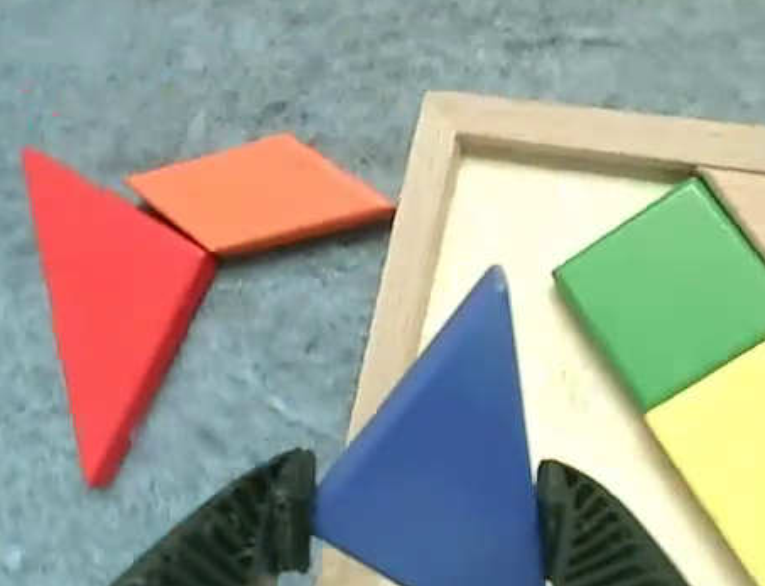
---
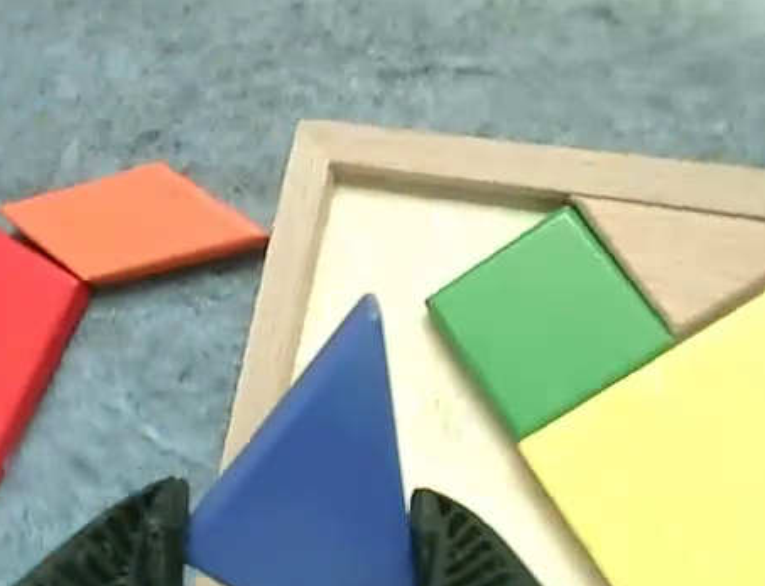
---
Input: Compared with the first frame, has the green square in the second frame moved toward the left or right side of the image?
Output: Left.
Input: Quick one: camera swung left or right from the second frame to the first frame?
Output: Left.
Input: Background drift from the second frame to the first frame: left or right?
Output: Right.
